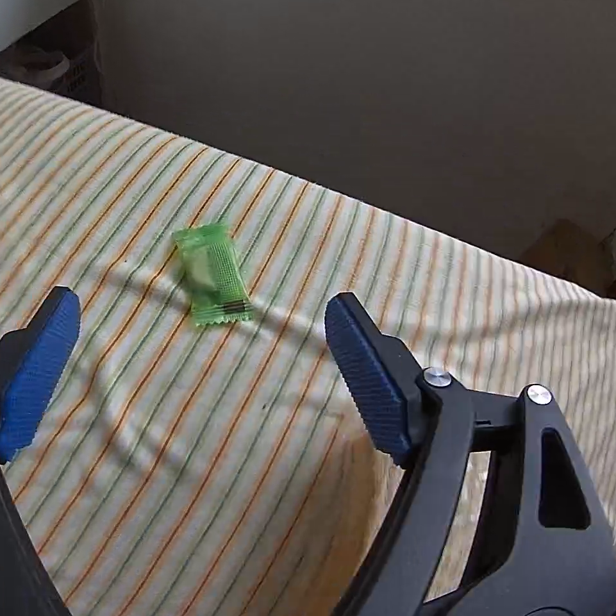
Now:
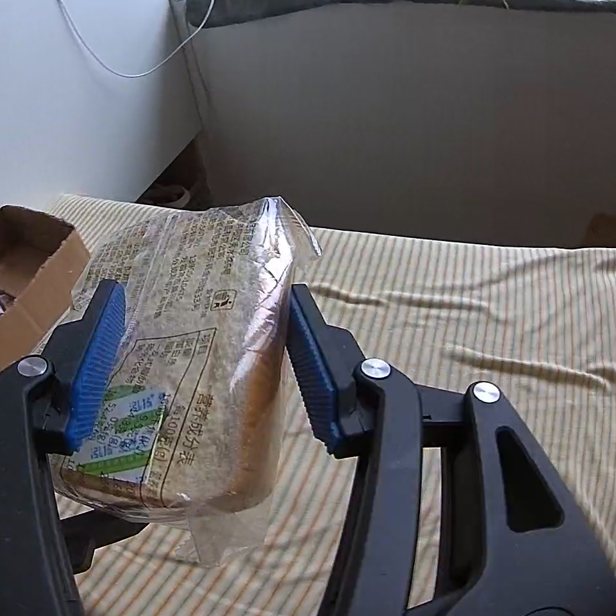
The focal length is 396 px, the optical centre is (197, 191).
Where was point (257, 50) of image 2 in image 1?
out of view
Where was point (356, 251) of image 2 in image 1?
[240, 202]
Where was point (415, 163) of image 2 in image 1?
[365, 83]
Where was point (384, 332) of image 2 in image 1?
[254, 412]
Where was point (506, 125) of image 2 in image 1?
[497, 75]
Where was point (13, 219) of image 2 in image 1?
out of view
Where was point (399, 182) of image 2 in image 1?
[337, 101]
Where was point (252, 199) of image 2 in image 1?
[148, 82]
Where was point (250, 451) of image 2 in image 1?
moved
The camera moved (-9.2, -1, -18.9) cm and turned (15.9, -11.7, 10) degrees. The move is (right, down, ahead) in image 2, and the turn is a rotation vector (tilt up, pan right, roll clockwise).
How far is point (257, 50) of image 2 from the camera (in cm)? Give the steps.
In image 1: out of view, so can't triangulate
Depth by eye ~ 74.2 cm
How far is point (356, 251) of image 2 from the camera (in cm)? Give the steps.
In image 1: (240, 202)
Lens distortion: too large to triangulate
Depth by eye ~ 36.0 cm
